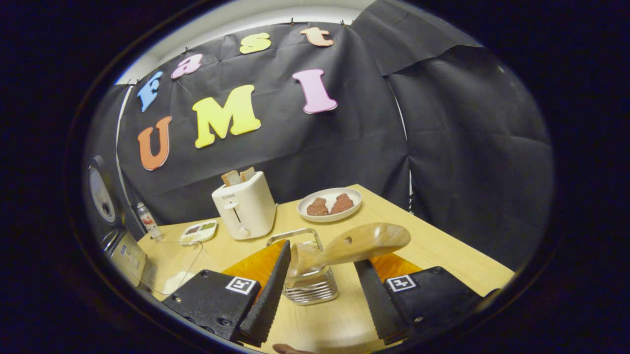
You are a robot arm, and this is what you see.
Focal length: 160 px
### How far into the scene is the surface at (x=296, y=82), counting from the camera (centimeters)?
64.7

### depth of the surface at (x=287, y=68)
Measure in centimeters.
63.0

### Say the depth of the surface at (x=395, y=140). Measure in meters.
0.748

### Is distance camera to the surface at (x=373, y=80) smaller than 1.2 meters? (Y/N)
Y

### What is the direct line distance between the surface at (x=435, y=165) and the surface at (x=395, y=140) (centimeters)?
26.4

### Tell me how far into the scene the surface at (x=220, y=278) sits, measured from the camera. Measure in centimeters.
6.1

